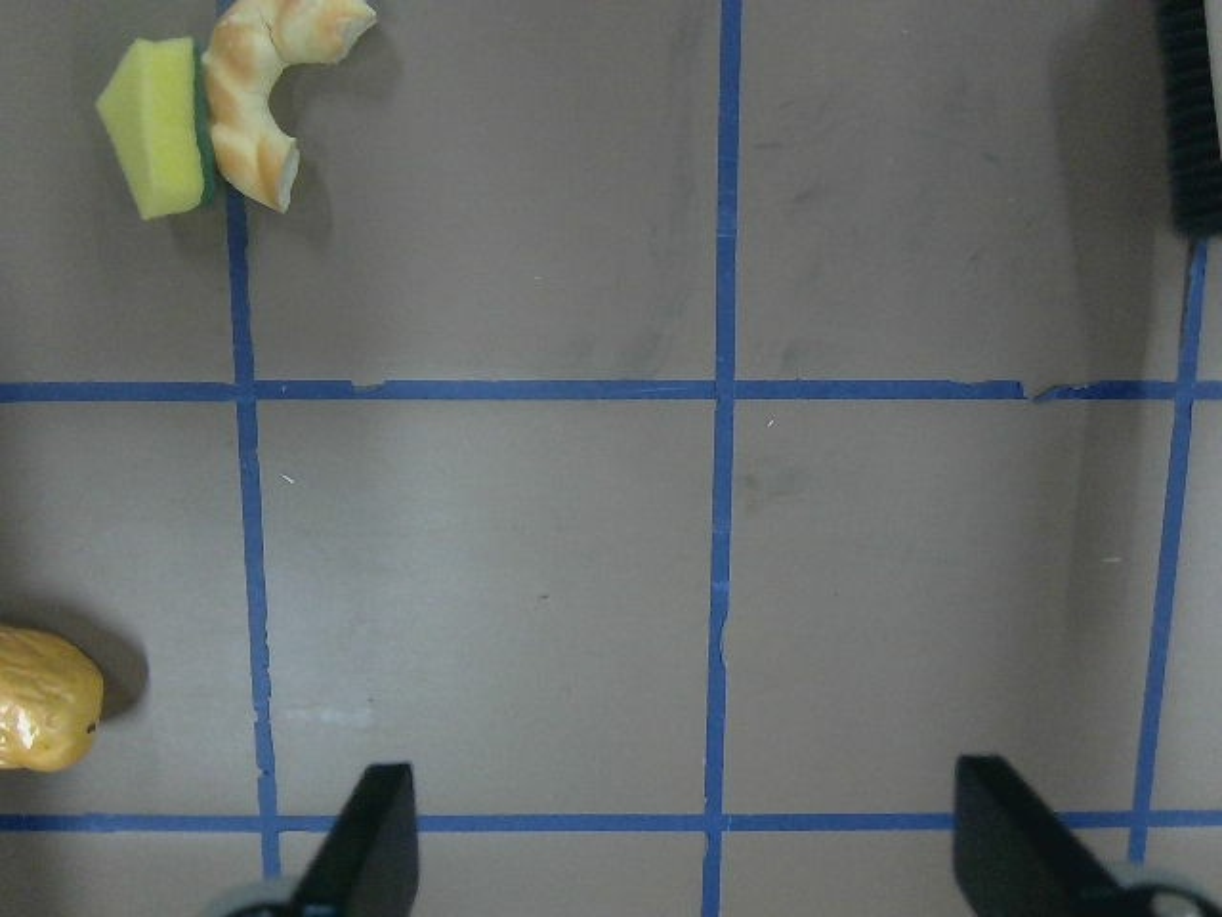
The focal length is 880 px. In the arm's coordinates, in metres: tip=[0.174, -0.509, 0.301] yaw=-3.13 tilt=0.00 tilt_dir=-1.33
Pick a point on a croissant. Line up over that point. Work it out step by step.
Croissant: pixel (264, 37)
Going straight down, the gripper lands at: (640, 517)
Gap right in the image ~ -0.169 m
Gap up in the image ~ 0.229 m
Image right, in the arm's axes = (cos(yaw), sin(yaw)) = (cos(-3.13), sin(-3.13)) = (-1.000, -0.012)
Image up, in the arm's axes = (-sin(yaw), cos(yaw)) = (0.012, -1.000)
Move = gap right * image right + gap up * image up = -0.169 * (-1.000, -0.012) + 0.229 * (0.012, -1.000) = (0.172, -0.227) m
Target = tip + move = (0.174, -0.509) + (0.172, -0.227) = (0.346, -0.736) m
Distance to move = sqrt(0.172**2 + (-0.227)**2) = 0.285 m
Already lined up (within 0.02 m)? 0.285 >= 0.02, so no
